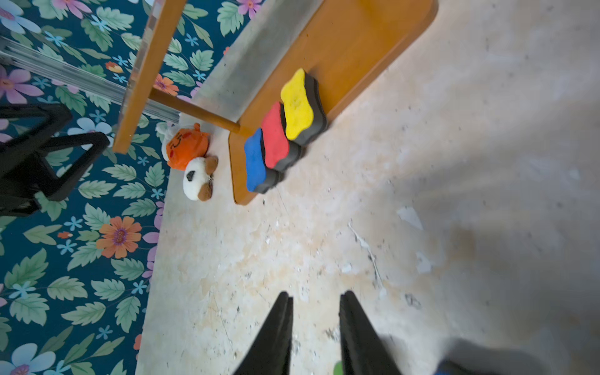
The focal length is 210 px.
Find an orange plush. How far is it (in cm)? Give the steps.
Location: (188, 145)
Edges: (169, 166), (202, 131)
Span in the image = √((202 − 169)² + (166 − 131)²) = 48 px
True span ≈ 9.1 cm
Distance from the camera = focal length × true span / span in the image = 210 × 9.1 / 48 = 39.8 cm
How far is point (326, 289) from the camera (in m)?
0.178
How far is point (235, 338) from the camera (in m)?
0.252
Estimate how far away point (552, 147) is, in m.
0.105
